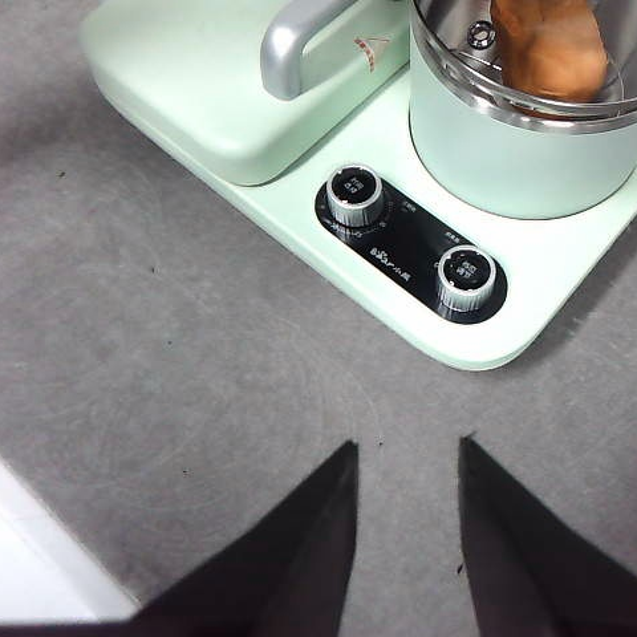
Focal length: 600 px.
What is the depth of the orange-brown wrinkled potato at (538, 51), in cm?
32.9
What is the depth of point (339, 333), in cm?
39.8
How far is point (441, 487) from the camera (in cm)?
35.8
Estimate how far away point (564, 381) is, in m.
0.387
